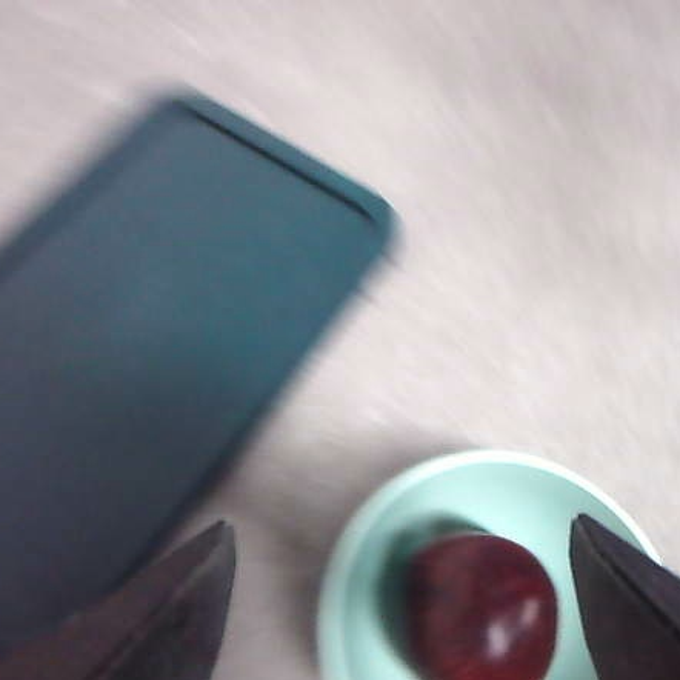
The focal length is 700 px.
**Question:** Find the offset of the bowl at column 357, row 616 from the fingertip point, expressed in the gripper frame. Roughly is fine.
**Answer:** left by 19 mm, down by 113 mm and forward by 115 mm

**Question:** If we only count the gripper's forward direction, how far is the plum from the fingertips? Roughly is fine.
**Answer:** approx. 81 mm

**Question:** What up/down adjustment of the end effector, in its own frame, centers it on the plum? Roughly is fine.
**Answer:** down by 86 mm

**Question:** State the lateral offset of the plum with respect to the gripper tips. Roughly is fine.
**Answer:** right by 25 mm

